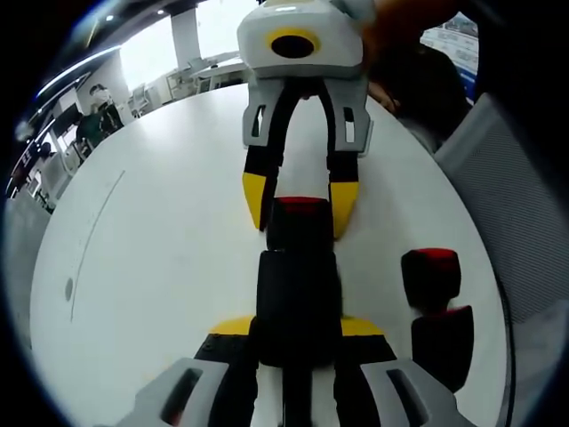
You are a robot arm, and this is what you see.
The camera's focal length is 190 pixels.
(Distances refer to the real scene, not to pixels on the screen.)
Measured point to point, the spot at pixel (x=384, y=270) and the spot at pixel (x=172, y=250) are 0.194 m apart.
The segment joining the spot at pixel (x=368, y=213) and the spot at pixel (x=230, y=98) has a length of 0.459 m.
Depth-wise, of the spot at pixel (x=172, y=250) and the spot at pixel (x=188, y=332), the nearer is the spot at pixel (x=188, y=332).
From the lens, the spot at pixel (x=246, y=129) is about 0.133 m away.
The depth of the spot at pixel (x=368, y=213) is 0.174 m.
